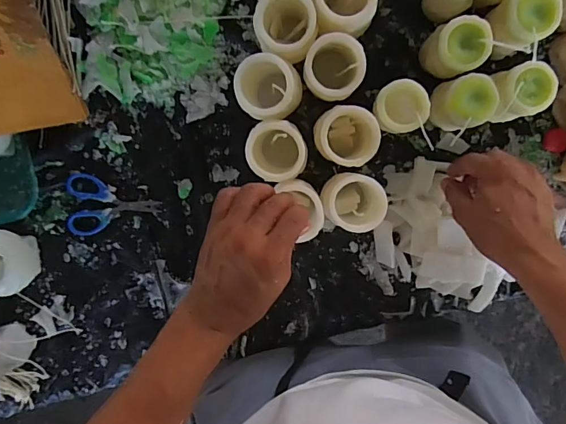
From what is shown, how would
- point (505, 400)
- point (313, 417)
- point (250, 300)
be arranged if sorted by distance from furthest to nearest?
1. point (505, 400)
2. point (250, 300)
3. point (313, 417)

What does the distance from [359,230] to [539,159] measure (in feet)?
0.90

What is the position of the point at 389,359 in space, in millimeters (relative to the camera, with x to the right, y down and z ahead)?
(129, 179, 531)

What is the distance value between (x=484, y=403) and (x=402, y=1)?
1.531ft

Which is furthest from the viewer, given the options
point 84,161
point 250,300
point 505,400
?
point 84,161

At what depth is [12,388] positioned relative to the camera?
1.927ft

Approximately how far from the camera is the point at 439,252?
0.51m

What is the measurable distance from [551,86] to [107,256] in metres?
0.55

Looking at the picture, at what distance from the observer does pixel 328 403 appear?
1.157 ft

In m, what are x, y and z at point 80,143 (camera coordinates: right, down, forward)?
(-0.250, -0.085, 0.557)

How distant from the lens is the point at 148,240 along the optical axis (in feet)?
1.89

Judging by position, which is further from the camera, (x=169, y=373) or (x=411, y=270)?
(x=411, y=270)

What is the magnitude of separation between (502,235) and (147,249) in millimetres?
415

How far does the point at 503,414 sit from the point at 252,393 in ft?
0.90

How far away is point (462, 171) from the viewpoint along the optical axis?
0.47 metres

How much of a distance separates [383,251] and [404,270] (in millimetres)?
35

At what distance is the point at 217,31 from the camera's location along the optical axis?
1.759ft

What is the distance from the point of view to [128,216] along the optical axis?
1.872 feet

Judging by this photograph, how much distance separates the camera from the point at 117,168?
56.2 cm

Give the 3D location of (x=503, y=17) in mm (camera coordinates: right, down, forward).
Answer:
(222, -197, 440)

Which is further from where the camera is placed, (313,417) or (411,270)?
(411,270)

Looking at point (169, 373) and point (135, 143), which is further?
point (135, 143)

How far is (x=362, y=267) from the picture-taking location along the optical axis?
0.57 metres
